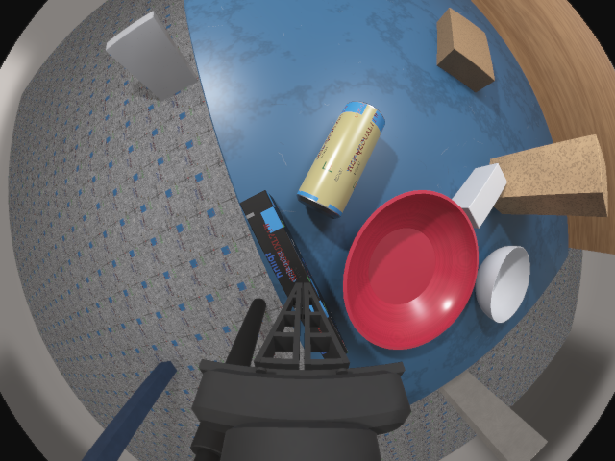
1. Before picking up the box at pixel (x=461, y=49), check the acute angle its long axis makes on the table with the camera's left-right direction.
Around 72°
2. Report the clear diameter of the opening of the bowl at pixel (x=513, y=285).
Around 12 cm
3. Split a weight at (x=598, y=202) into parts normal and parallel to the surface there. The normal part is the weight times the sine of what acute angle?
Around 1°
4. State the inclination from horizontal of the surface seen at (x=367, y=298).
Around 40°
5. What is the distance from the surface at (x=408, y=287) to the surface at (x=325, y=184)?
Around 19 cm
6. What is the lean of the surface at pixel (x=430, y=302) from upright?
Around 49°
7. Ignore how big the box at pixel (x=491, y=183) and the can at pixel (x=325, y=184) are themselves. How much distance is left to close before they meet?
Around 14 cm
